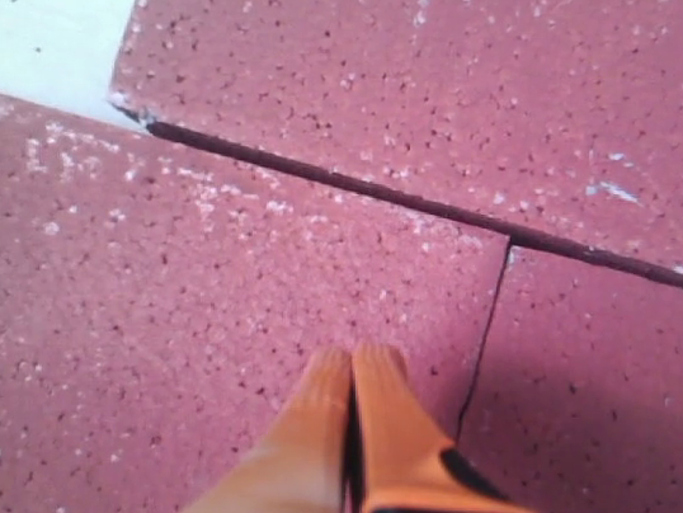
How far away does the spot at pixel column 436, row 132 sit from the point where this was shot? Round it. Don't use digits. Six inches
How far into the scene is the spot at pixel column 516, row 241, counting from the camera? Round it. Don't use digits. Seven inches
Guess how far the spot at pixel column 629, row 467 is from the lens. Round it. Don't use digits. Six inches
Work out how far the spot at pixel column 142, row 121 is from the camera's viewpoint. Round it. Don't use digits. Seven inches
